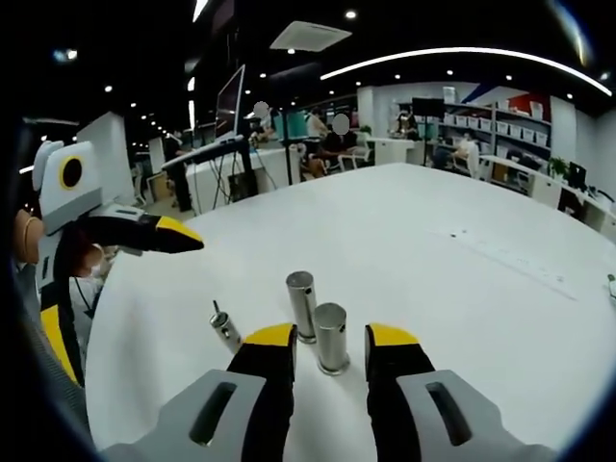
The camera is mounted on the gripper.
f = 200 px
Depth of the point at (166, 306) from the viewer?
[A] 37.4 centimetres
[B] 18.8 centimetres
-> B
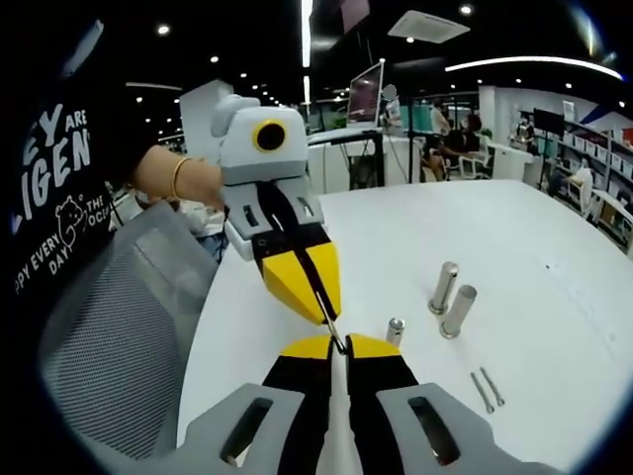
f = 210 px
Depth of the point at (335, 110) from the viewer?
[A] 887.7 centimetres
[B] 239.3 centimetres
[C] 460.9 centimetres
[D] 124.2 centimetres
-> C
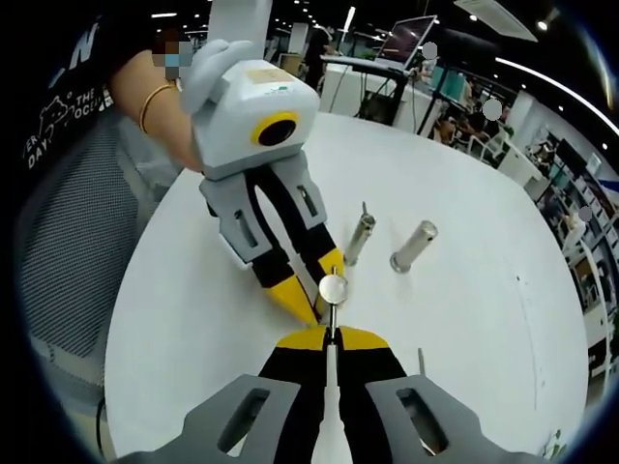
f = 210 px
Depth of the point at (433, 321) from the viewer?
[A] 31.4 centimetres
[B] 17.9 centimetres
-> B
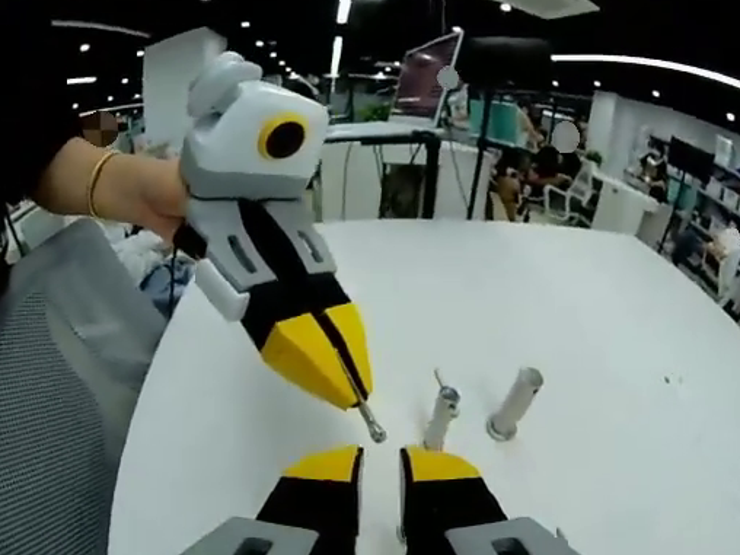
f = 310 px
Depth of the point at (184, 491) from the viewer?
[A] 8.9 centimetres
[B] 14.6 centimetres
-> B
